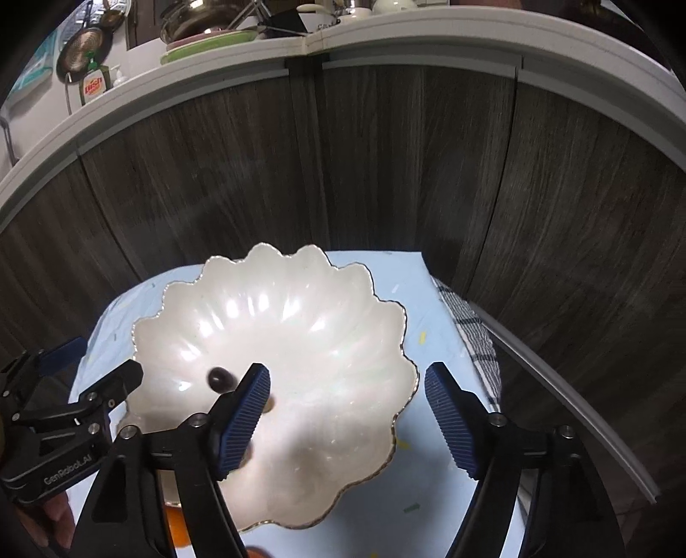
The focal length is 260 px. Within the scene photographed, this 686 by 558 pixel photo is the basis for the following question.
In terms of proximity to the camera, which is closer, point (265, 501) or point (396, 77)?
point (265, 501)

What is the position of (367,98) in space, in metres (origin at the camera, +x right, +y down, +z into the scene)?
(0.031, -0.293, 0.312)

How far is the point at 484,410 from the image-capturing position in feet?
0.25

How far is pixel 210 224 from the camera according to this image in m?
0.45

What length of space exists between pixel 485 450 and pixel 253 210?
53.2cm

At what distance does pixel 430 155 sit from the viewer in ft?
0.96

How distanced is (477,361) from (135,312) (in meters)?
0.48

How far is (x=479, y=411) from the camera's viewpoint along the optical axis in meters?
0.08

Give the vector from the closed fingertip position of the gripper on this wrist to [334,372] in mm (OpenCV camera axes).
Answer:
(-13, 38, 119)

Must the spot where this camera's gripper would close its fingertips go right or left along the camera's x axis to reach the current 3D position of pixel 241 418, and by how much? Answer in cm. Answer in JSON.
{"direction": "left", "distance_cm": 3.9}

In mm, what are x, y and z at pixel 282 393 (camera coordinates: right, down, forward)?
(-62, 94, 237)

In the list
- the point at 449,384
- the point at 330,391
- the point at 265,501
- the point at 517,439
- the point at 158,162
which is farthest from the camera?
the point at 158,162

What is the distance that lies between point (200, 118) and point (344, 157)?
27.1 centimetres

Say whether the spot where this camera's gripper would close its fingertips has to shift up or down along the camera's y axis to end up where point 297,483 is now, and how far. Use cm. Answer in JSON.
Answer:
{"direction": "down", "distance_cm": 11.4}

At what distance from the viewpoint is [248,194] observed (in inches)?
18.15

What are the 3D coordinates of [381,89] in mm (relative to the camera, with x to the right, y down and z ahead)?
(48, -286, 283)

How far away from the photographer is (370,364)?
230 mm

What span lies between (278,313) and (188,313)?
0.11m

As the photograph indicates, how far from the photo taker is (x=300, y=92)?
1.259 feet

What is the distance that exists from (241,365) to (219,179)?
342mm

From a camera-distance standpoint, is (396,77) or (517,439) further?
(396,77)

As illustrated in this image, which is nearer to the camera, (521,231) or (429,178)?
(521,231)

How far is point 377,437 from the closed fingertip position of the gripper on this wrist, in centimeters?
7.7

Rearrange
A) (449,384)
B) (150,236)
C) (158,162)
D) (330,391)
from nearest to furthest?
(449,384)
(330,391)
(158,162)
(150,236)

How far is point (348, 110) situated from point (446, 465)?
49.2 centimetres

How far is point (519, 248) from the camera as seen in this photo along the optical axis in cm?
25.3

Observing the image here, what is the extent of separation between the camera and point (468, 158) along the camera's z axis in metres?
0.25
